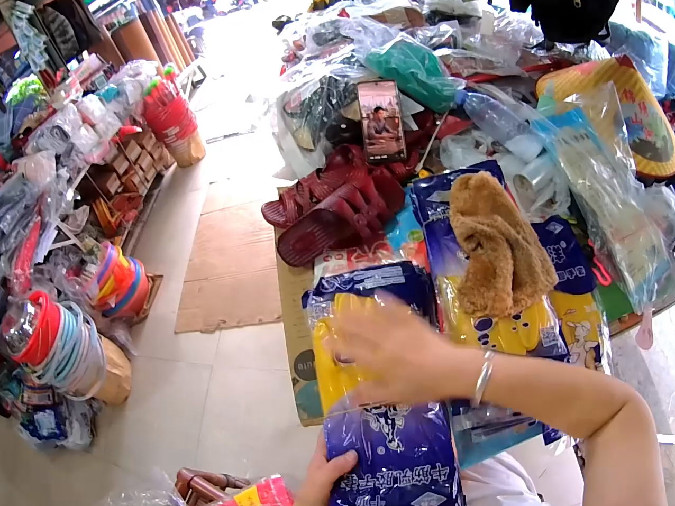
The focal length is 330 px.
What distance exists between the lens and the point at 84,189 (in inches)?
63.78

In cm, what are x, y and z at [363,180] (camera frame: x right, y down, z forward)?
(4.3, -11.8, 51.9)

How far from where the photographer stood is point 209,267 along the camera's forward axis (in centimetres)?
156.7

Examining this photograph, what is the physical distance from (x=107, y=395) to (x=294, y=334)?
131.7 cm

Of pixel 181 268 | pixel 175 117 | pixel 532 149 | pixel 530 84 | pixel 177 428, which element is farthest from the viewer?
pixel 175 117

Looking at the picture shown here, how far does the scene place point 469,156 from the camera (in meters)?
0.57

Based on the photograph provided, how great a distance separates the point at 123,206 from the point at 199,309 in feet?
3.18

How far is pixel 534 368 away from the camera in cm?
25.4

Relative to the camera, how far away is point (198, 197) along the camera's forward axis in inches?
78.62

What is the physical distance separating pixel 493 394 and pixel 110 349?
1.58 meters

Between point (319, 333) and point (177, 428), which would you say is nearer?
point (319, 333)

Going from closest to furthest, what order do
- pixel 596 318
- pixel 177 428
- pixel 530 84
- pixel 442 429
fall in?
pixel 442 429
pixel 596 318
pixel 530 84
pixel 177 428

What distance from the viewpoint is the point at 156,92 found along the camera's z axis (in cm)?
173.3

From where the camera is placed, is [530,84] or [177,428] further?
[177,428]

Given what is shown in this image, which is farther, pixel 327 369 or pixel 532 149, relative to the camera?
pixel 532 149

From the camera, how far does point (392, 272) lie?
1.398ft

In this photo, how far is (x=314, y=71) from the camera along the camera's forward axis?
2.095 feet

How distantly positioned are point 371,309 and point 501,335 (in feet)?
0.53

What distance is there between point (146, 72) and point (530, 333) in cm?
250.8

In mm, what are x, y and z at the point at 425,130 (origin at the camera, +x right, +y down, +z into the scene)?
(175, -247, 602)

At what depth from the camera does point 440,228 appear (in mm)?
460

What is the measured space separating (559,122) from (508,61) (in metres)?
0.28

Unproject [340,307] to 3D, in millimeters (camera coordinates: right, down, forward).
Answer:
(4, 67, 399)
